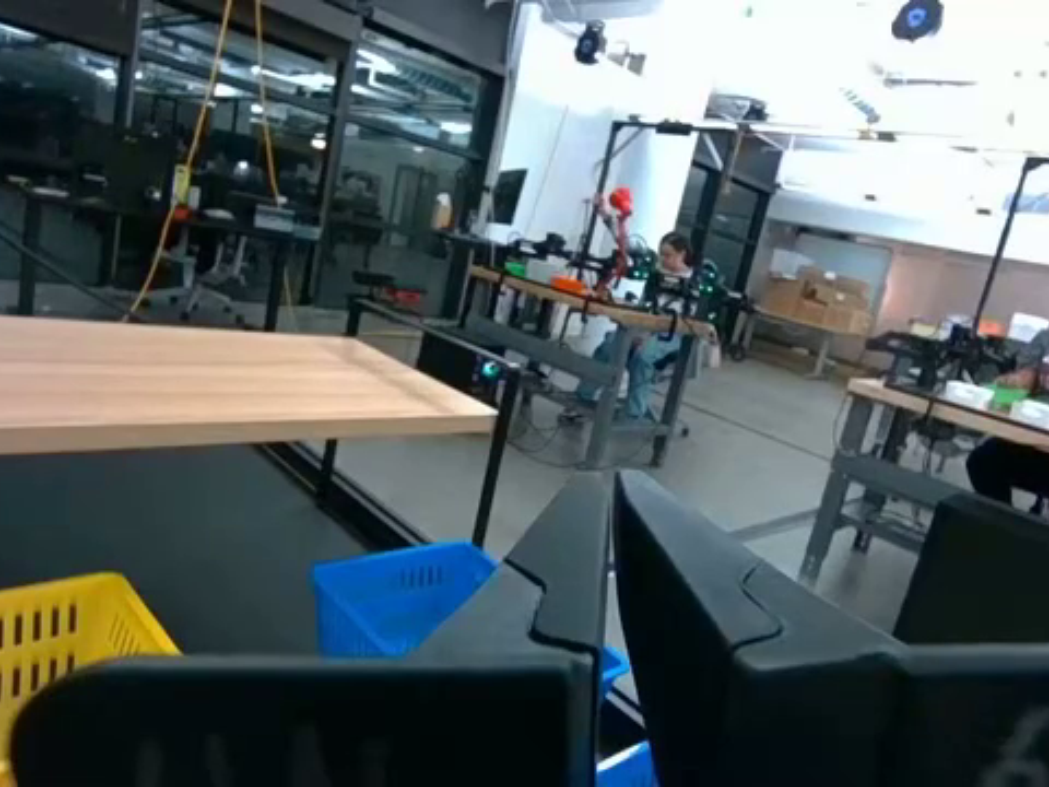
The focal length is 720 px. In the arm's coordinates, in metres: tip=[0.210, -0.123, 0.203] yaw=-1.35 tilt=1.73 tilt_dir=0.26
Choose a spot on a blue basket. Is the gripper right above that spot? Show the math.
Blue basket: pixel (392, 593)
Going straight down, the gripper lands: below the picture
Error right in the picture ~ -0.064 m
Error up in the picture ~ 0.307 m
Picture right, in the arm's axes = (cos(yaw), sin(yaw)) = (cos(-1.35), sin(-1.35)) = (0.219, -0.976)
Picture up, in the arm's axes = (-sin(yaw), cos(yaw)) = (0.976, 0.219)
Move = error right * picture right + error up * picture up = -0.064 * (0.219, -0.976) + 0.307 * (0.976, 0.219) = (0.286, 0.130) m
Target = tip + move = (0.210, -0.123) + (0.286, 0.130) = (0.496, 0.007) m
Length of the move = sqrt(0.286**2 + 0.130**2) = 0.314 m
Lined up (within 0.02 m)? 0.314 >= 0.02, so no
